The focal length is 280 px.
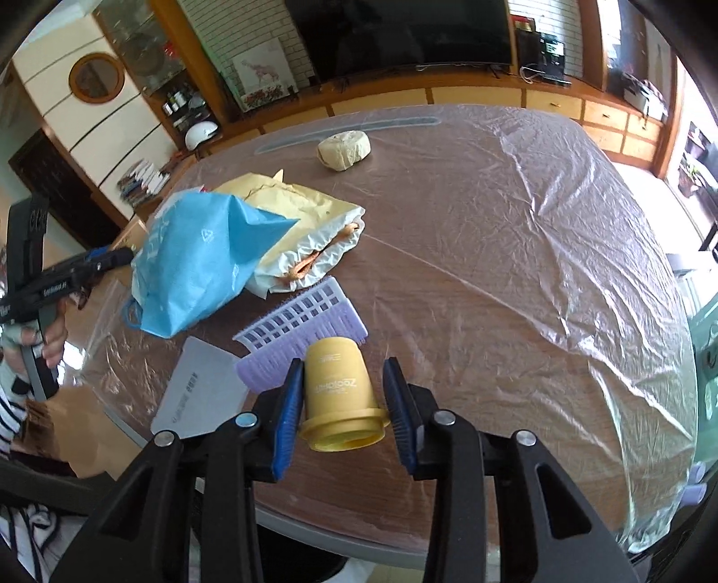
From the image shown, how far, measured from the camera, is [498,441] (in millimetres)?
70

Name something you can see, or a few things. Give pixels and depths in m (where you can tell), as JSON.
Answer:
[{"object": "yellow plastic cup", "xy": [339, 390], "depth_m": 0.099}, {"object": "flat white lid", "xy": [202, 395], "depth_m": 0.148}, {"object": "blue drawstring bag", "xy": [198, 260], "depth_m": 0.115}, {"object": "yellow padded envelope", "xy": [305, 215]}]

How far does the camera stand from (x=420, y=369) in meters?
0.14

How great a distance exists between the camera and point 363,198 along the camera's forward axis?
22.9 cm

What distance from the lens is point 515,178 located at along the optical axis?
0.19 metres

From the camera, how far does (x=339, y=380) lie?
0.10 meters

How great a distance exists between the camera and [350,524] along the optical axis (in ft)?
0.36

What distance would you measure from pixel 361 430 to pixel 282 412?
1.16 inches

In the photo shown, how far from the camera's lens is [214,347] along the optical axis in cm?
16.2

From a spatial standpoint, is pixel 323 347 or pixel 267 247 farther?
pixel 267 247

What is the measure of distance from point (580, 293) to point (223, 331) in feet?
0.85

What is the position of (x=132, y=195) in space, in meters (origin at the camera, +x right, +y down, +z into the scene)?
(-1.450, -0.727, 1.351)

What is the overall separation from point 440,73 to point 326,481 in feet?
6.19

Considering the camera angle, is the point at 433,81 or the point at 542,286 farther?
the point at 433,81

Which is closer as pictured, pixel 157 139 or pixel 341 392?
pixel 341 392

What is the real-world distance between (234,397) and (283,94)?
1990mm

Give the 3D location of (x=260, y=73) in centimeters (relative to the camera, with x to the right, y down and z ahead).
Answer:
(-63.2, -168.3, 143.0)

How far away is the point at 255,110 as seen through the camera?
5.171 ft
